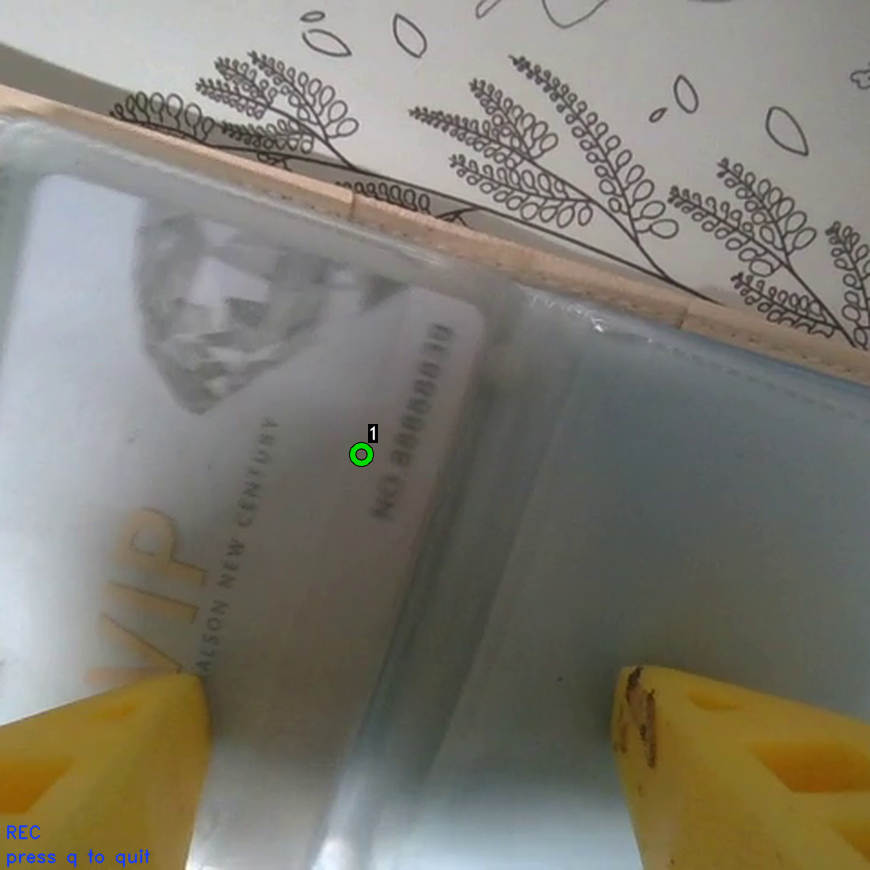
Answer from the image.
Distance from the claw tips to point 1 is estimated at 3 centimetres.
